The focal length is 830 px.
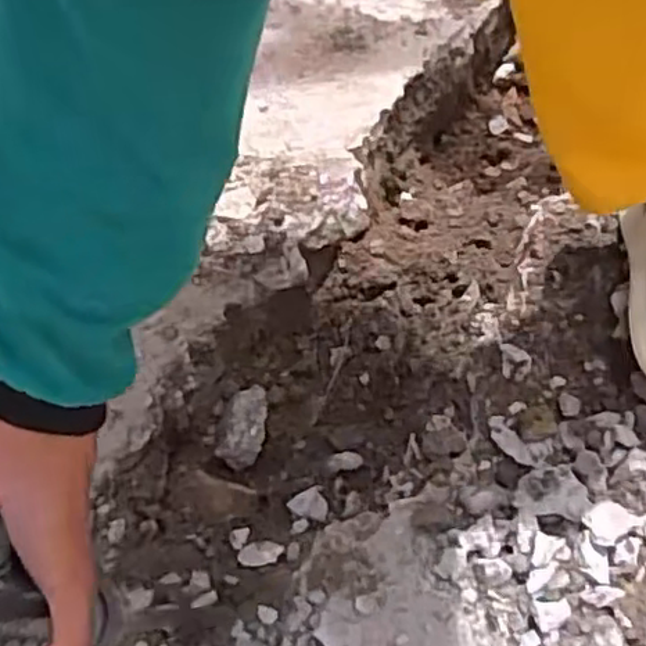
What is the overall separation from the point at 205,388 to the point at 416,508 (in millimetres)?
218

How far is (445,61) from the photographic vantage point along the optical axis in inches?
36.33

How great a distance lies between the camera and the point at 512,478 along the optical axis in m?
0.613

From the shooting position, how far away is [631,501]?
0.592 m

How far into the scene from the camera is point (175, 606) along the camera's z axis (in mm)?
623

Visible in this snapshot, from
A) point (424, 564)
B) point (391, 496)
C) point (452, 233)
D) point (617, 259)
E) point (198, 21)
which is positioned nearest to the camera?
point (198, 21)

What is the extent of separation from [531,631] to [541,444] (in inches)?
5.76

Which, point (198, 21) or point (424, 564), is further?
point (424, 564)

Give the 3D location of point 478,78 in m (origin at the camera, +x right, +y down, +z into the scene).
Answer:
(0.190, -0.291, 1.005)

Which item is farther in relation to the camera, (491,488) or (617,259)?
(617,259)

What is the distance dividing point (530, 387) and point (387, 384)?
140mm

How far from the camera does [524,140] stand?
98.5 cm

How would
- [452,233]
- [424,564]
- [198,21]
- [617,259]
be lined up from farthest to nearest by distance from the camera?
[452,233] > [617,259] > [424,564] > [198,21]

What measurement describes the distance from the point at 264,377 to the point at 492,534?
268mm

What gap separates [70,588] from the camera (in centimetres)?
40.4

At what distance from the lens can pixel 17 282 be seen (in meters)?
0.333

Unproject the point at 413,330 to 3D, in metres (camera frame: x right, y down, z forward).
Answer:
(0.088, 0.008, 0.781)

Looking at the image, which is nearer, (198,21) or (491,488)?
(198,21)

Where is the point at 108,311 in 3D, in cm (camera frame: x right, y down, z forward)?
(-8.4, -0.4, 34.4)

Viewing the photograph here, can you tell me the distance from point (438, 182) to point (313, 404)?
339 millimetres

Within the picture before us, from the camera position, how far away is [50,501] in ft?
1.303

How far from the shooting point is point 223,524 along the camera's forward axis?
0.667 meters

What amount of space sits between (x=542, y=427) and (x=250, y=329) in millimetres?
282
